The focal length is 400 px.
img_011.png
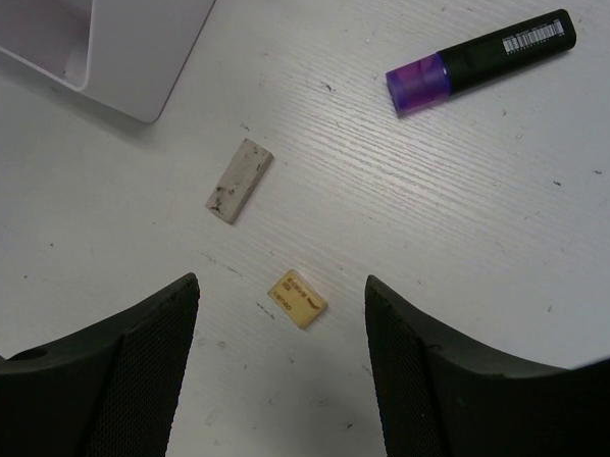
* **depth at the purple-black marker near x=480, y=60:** 23.5 centimetres
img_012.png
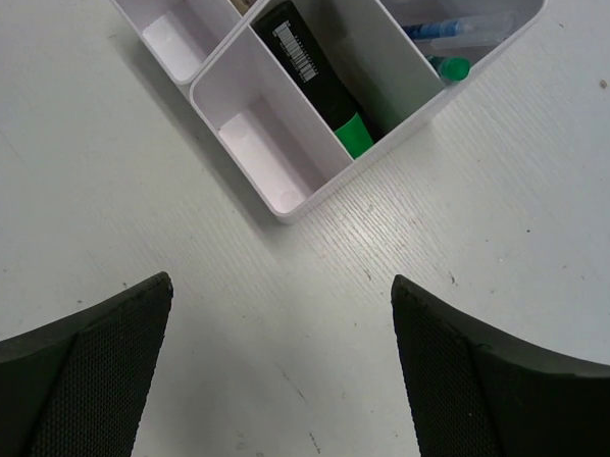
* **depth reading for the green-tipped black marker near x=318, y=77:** 22.6 centimetres
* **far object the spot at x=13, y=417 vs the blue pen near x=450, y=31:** the blue pen near x=450, y=31
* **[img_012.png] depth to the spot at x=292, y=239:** 29.3 centimetres
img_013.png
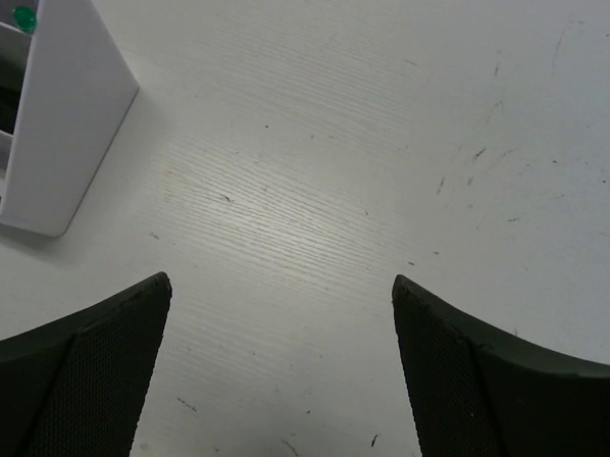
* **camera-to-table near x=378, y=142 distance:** 32.9 centimetres
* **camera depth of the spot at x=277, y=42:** 34.2 centimetres
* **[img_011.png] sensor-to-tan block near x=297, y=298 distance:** 25.2 centimetres
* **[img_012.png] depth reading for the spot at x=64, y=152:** 29.4 centimetres
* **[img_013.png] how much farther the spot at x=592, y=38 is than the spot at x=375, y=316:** 6.4 centimetres
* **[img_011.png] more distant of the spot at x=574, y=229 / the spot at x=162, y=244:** the spot at x=162, y=244
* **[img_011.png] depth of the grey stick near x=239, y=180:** 26.4 centimetres
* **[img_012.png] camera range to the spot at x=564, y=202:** 30.1 centimetres
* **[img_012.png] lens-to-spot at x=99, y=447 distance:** 9.5 centimetres
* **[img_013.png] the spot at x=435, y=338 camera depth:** 10.4 centimetres
